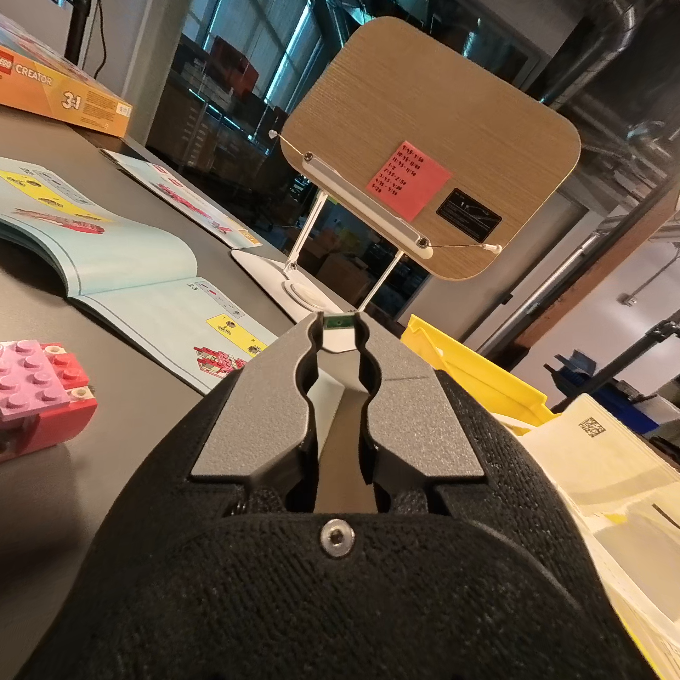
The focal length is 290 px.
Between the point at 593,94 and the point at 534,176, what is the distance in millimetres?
3432

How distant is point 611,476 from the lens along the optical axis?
192 millimetres

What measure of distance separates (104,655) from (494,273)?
431.9 centimetres

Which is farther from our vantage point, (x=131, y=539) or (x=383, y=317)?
(x=383, y=317)

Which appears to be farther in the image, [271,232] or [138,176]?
[271,232]

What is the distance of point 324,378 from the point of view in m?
0.30

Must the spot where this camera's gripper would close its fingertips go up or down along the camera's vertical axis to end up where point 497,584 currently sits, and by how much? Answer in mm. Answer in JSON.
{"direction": "down", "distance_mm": 52}

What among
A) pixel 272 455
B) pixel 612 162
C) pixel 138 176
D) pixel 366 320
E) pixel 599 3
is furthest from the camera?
pixel 612 162

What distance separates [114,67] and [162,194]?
3.38 m

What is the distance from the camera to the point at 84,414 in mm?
109

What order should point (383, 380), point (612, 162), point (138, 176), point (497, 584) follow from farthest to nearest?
1. point (612, 162)
2. point (138, 176)
3. point (383, 380)
4. point (497, 584)

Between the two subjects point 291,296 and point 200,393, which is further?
point 291,296

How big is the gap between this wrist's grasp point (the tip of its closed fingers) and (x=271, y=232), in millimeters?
4039

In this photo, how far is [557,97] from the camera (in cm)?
235.8

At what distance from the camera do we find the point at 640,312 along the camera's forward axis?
3.98 metres

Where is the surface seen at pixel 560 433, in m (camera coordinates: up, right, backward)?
(-0.070, 0.166, -0.215)

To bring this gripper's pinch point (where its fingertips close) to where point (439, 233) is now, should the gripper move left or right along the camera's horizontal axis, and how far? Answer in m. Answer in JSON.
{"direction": "right", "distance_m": 0.126}

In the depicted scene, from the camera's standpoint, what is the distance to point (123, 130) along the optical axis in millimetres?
532

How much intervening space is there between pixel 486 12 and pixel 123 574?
3241 millimetres

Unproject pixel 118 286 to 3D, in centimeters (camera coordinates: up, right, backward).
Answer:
(4.0, -16.7, -21.5)

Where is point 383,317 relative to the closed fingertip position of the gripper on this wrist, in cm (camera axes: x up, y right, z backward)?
(30.0, 60.1, -376.7)

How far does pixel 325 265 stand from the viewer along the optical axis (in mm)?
2879

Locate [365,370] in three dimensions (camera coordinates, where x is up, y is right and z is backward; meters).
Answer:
(-0.011, 0.009, -0.104)

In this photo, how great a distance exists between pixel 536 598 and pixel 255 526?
0.151ft

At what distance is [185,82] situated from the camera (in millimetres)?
2906

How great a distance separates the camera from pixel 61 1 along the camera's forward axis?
216.0 centimetres

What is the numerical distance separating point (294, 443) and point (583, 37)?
11.384 ft
